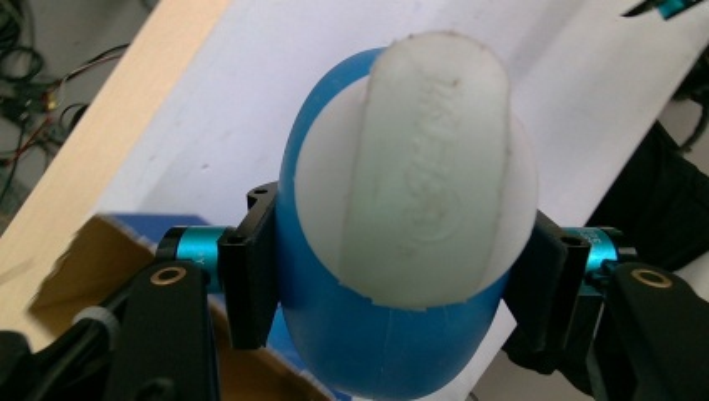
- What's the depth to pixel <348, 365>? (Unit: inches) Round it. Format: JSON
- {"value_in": 3}
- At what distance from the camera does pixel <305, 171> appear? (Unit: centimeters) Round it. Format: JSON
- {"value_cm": 7}
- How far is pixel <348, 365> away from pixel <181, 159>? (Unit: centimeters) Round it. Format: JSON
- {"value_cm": 43}
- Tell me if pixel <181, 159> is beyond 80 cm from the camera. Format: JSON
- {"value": false}
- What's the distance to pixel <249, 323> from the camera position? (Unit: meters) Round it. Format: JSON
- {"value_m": 0.08}
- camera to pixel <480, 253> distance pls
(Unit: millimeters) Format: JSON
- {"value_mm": 64}
